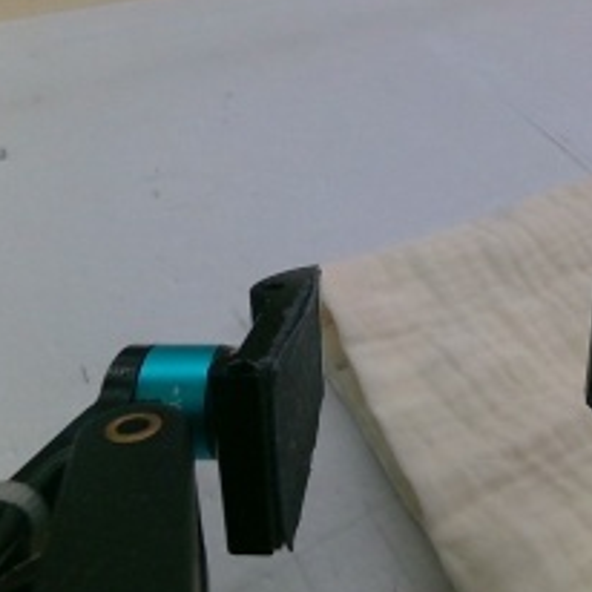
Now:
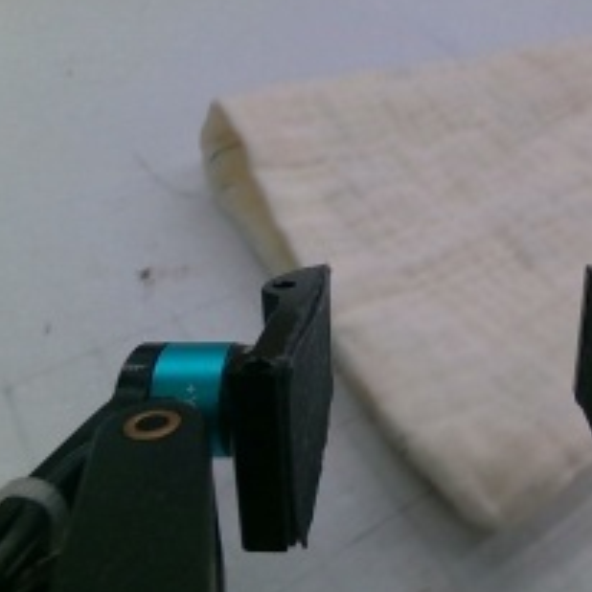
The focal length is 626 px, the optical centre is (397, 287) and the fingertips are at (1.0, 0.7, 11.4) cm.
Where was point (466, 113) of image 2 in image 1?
[581, 250]
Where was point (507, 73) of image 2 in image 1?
out of view
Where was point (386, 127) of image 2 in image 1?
[486, 280]
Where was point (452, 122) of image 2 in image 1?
[564, 262]
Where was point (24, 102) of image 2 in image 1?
[109, 235]
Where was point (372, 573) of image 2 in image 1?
out of view
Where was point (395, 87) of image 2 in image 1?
[496, 229]
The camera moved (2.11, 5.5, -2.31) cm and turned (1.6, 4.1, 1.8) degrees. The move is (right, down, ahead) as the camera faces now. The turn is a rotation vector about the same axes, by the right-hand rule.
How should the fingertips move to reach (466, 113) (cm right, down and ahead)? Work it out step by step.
Same point in image 1: (581, 250)
Lens distortion: small
Corrected for the turn = (581, 250) rotated by (-1.6, -4.1, -1.8) degrees = (532, 263)
Parallax in y = 263 - 113 = 150 px
Pixels from centre = 263 - 287 = -24 px
Depth = (focal length * move down - pixels from centre * move ahead) / parallax = (626 * 5.5 - (-24) * (-2.31)) / 150 = (3443 - 55.44) / 150 = 3387.56 / 150 = 22.6 cm
Right of the camera = (x - centre x) * depth / focal length = (466 - 397) * 22.6 / 626 = 2.5 cm
Down from the camera = (y - centre y) * depth / focal length = (113 - 287) * 22.6 / 626 = -6.3 cm
From the fingertips = (right, down, depth) - fingertips = (2.5, -6.3, 22.6) - (1.0, 0.7, 11.4) = (1.5, -7.0, 11.2) cm
Would closing now pinch that exact spot? no
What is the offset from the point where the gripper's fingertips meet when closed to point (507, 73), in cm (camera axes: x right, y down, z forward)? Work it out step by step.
Same point in image 1: out of view, so can't triangulate
Estimated depth ≈ 23.7 cm
Right of the camera = (x - centre x) * depth / focal length = (507 - 397) * 23.7 / 626 = 4.2 cm
Down from the camera = (y - centre y) * depth / focal length = (73 - 287) * 23.7 / 626 = -8.1 cm
From the fingertips = (right, down, depth) - fingertips = (4.2, -8.1, 23.7) - (1.0, 0.7, 11.4) = (3.2, -8.8, 12.3) cm
Would closing now pinch that exact spot? no
